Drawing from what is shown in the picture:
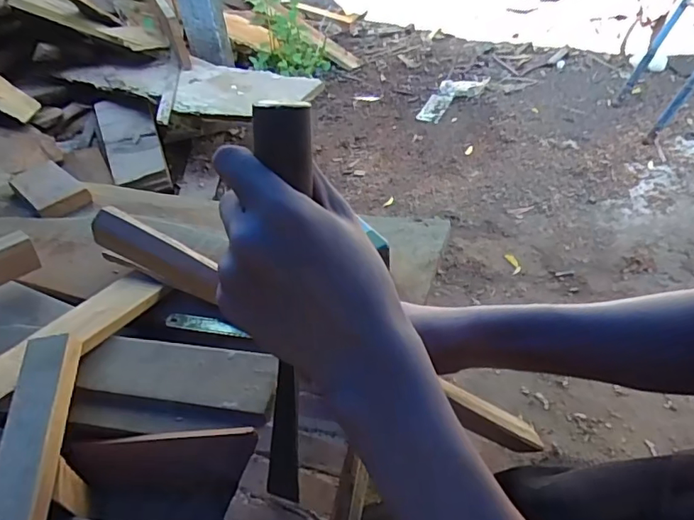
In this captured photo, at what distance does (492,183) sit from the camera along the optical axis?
197.7 centimetres

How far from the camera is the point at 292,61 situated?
2715 mm

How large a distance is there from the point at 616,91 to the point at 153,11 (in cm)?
210.9

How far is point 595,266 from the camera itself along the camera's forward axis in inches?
63.08

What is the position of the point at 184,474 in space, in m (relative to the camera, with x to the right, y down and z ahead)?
(-0.141, 0.186, 0.453)

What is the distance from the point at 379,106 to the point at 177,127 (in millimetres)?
990

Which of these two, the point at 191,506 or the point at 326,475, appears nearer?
the point at 326,475

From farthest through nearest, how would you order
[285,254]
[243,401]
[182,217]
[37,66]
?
[37,66] > [182,217] > [243,401] > [285,254]

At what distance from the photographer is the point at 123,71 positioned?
6.766 ft

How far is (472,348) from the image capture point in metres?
0.42

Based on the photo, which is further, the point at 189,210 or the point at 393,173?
the point at 393,173

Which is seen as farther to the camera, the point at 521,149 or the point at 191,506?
the point at 521,149

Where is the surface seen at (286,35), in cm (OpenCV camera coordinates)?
(-31.4, -116.4, 270.3)

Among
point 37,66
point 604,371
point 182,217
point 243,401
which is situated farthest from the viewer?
point 37,66

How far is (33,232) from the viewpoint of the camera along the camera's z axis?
0.74m

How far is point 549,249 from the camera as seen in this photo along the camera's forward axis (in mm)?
1680

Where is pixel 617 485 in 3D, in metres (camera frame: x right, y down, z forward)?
(0.219, 0.182, 0.421)

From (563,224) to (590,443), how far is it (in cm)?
83.8

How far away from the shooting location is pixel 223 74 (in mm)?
1982

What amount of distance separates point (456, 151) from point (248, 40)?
1.28 metres

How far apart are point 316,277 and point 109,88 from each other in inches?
80.30

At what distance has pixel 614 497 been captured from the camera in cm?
41.0

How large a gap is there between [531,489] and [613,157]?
191.6 centimetres
